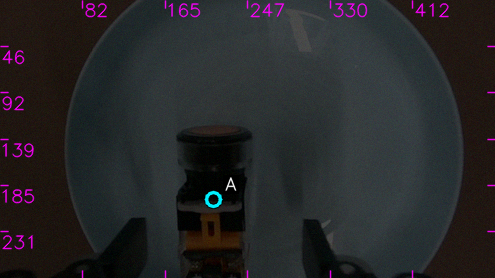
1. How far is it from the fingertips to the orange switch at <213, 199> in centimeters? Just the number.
3.8
